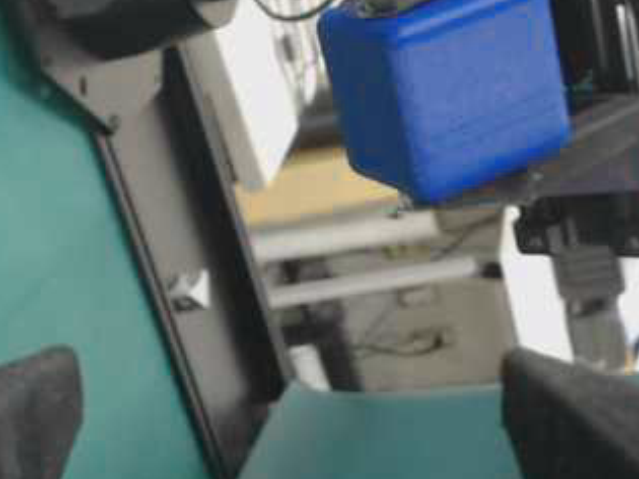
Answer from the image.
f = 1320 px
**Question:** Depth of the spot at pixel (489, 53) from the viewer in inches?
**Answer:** 11.2 in.

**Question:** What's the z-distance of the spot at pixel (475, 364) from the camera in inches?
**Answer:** 96.3 in.

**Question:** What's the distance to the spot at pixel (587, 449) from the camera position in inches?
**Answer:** 5.1 in.

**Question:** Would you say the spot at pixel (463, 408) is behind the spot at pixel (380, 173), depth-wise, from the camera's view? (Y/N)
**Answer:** Y.

